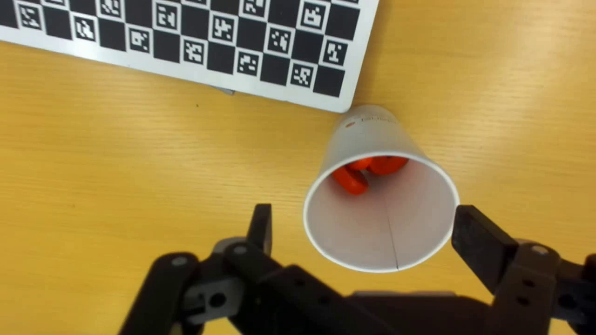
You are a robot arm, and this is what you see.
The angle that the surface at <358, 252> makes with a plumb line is 8 deg.
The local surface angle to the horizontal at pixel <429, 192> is 84 deg.
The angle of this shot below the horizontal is 59 deg.
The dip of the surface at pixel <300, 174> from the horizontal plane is 0 deg.
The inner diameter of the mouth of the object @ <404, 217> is 8.1 cm.
